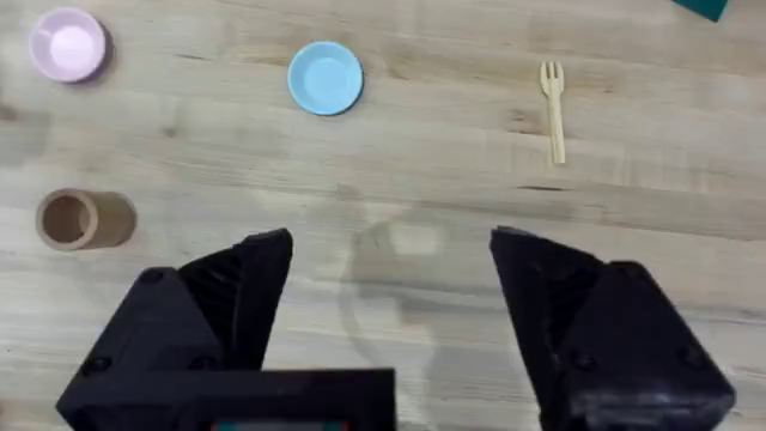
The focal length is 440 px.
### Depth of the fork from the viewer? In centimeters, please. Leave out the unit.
47.9

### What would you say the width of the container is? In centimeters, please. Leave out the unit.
5.4

